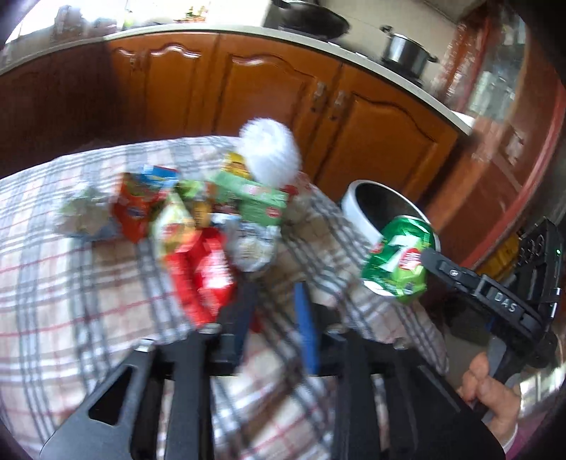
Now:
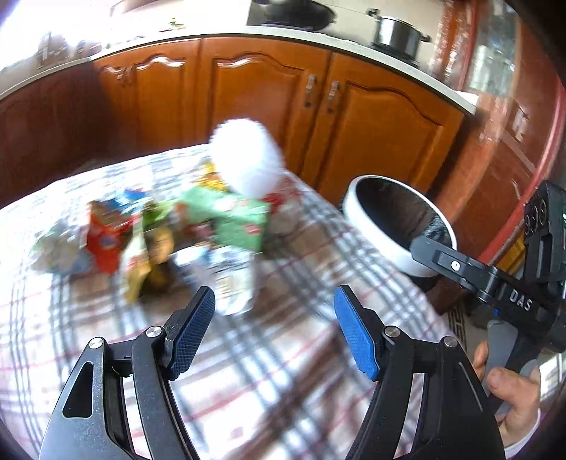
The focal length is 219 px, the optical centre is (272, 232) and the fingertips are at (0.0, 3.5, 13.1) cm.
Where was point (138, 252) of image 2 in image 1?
[178, 220]
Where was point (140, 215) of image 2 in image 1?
[171, 191]
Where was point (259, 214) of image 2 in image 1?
[281, 201]
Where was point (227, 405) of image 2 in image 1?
[248, 362]
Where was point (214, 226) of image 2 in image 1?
[239, 206]
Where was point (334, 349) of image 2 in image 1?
[337, 317]
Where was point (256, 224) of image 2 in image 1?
[278, 208]
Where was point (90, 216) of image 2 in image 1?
[119, 186]
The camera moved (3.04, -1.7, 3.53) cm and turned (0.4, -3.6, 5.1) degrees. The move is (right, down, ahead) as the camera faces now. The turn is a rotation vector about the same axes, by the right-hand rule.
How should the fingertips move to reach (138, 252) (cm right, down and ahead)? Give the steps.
In image 1: (178, 220)
Lens distortion: too large to triangulate
Estimated depth ≈ 14.2 cm
Right of the camera ≈ -10.1 cm
Down from the camera ≈ 1.5 cm
From the fingertips = (right, down, depth) − fingertips = (-10.1, 1.5, 14.2) − (0.0, 3.5, 13.1) = (-10.1, -2.0, 1.1) cm
Would the fingertips close on that exact spot? no
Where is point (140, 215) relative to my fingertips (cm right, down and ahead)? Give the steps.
In image 1: (171, 191)
Lens distortion: too large to triangulate
Estimated depth ≈ 18.0 cm
Right of the camera ≈ -12.4 cm
Down from the camera ≈ -1.6 cm
From the fingertips = (right, down, depth) − fingertips = (-12.4, -1.6, 18.0) − (0.0, 3.5, 13.1) = (-12.4, -5.1, 4.9) cm
Would the fingertips close on that exact spot? no
